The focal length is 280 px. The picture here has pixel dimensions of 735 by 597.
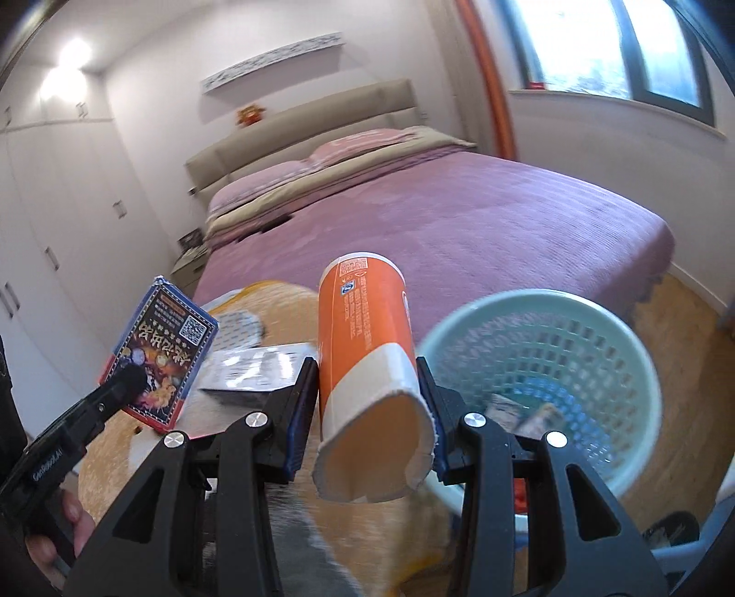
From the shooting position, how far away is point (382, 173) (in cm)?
153.0

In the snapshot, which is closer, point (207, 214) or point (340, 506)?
point (340, 506)

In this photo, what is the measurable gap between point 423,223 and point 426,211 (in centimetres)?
10.9

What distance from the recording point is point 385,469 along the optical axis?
3.39 inches

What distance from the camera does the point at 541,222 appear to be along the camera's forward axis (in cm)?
72.3

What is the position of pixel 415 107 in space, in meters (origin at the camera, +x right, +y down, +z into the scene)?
(0.409, -1.608, 1.970)

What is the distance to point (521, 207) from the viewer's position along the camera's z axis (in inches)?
32.38

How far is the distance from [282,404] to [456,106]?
2.85m

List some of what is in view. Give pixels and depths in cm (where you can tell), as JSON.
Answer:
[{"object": "pale green basket", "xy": [551, 349], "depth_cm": 32.1}, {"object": "orange paper cup", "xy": [368, 358]}]

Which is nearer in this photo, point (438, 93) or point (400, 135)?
point (400, 135)

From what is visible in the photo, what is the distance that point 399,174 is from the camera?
4.860 feet

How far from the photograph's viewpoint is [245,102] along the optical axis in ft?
5.54

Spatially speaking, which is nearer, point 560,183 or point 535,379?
point 535,379

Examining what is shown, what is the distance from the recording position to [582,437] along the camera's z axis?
0.907ft

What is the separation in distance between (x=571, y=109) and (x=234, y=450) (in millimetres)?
2090

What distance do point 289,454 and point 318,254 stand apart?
927 millimetres

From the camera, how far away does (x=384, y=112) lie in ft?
6.30

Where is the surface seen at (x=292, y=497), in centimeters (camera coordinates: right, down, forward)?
(-6.2, 16.4, 18.5)
